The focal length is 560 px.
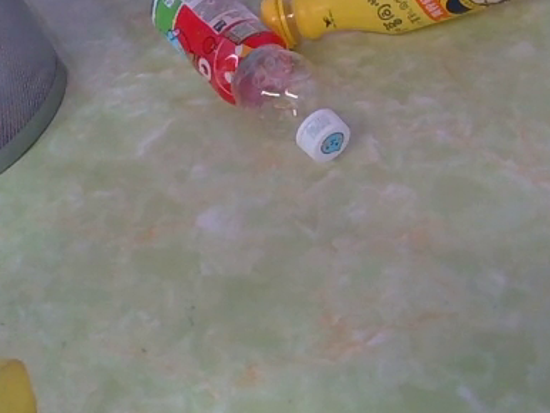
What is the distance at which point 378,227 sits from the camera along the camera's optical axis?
0.33 meters

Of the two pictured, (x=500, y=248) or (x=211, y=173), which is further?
(x=211, y=173)

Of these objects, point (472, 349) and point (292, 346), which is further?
point (292, 346)

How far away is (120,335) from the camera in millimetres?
330

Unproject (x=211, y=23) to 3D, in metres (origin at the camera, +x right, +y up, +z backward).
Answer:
(-0.045, 0.129, -0.385)

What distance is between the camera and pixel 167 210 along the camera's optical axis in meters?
0.38

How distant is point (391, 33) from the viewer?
409mm

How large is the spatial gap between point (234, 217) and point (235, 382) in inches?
4.16

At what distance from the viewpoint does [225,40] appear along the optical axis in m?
0.37

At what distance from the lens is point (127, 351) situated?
12.74 inches

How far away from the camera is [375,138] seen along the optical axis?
0.37m

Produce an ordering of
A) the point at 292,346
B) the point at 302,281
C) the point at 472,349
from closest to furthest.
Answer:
the point at 472,349
the point at 292,346
the point at 302,281

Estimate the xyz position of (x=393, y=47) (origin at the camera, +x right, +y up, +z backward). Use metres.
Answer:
(0.091, 0.122, -0.415)

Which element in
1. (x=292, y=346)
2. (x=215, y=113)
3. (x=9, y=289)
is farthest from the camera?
(x=215, y=113)

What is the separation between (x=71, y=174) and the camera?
16.65 inches

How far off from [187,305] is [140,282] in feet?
0.12

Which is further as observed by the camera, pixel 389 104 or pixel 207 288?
pixel 389 104

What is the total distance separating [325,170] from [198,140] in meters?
0.10

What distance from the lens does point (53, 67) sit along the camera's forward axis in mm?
477

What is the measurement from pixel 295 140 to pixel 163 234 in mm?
110

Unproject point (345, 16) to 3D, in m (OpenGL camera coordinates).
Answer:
(0.052, 0.141, -0.402)

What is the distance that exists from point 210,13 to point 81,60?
0.18m

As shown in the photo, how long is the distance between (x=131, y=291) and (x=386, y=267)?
0.15m
